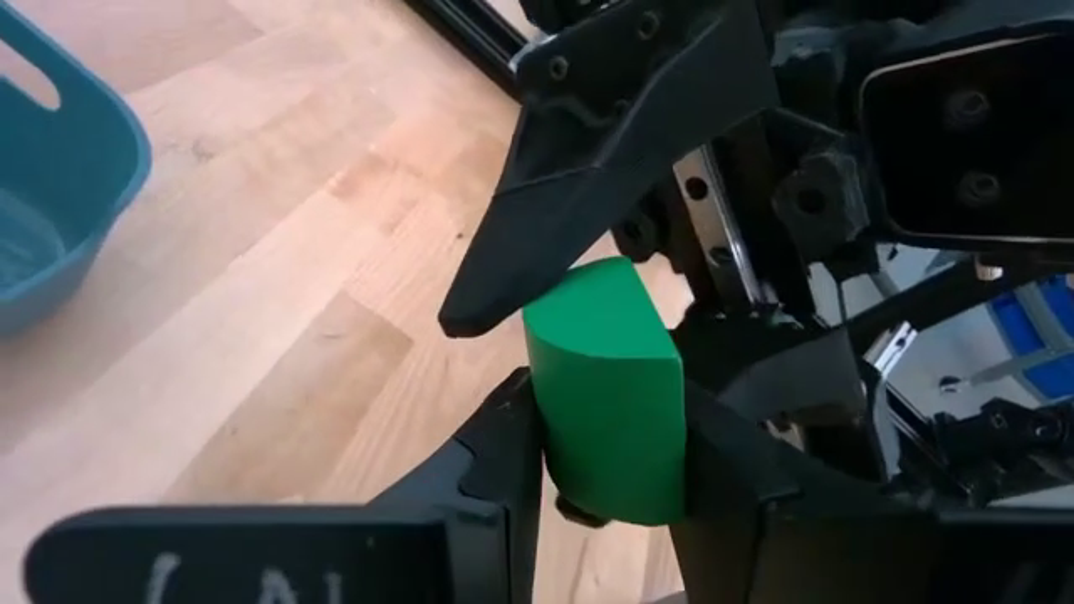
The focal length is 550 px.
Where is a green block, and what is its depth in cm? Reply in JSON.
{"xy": [608, 395], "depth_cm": 8.2}
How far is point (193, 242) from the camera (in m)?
0.256
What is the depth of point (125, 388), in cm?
21.1
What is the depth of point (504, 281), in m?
0.097
